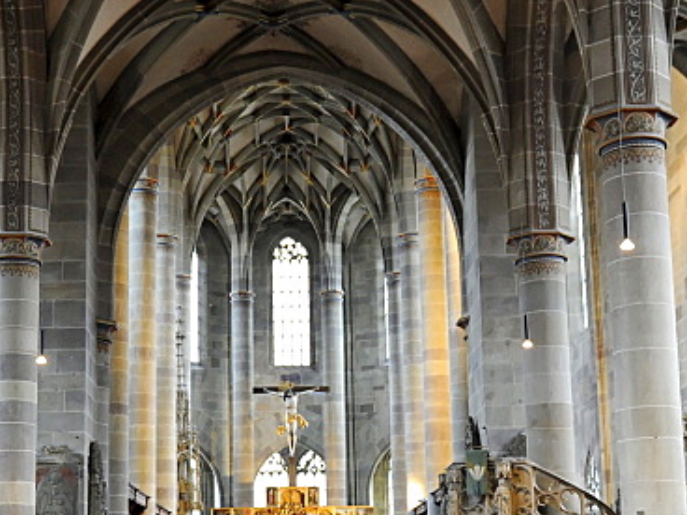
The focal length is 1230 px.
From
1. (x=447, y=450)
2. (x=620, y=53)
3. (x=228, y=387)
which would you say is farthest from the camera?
(x=228, y=387)

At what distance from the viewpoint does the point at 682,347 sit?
27.9m

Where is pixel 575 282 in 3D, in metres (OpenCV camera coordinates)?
(5.31, 0.62, 28.76)

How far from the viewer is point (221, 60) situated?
27.5 metres

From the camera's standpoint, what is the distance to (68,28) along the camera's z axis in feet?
68.5

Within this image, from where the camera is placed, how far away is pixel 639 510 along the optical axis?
562 inches

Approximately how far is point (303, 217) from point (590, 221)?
19727mm

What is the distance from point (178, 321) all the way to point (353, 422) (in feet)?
33.3

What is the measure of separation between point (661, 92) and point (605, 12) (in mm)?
1322

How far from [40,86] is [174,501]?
1679 centimetres

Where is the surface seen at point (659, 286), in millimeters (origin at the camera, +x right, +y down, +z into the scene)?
(3722, 366, 14837)

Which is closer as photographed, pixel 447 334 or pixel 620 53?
pixel 620 53

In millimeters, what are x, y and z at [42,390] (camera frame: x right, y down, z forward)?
(-5865, 2589, 23550)

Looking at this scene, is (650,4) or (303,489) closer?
(650,4)

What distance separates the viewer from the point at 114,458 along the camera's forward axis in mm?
28506

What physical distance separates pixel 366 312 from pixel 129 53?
835 inches

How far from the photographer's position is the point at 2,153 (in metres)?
19.9

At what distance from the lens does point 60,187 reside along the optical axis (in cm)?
2422

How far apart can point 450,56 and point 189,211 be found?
685 inches

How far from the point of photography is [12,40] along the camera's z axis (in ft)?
67.4

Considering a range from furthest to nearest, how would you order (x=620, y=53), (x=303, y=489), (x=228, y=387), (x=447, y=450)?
(x=228, y=387) > (x=447, y=450) > (x=303, y=489) > (x=620, y=53)

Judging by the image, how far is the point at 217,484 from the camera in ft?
139

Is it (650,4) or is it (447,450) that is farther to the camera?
(447,450)
